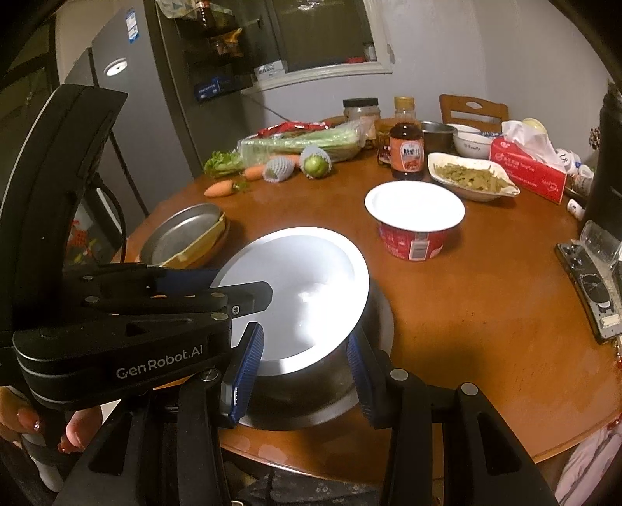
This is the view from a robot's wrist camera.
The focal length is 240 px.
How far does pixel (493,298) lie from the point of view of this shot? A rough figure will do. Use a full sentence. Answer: Looking through the camera, pixel (493,298) is about 18 cm away.
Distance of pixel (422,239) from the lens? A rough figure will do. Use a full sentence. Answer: The distance from the camera to pixel (422,239) is 21 cm.
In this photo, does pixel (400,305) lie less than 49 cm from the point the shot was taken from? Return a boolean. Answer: true
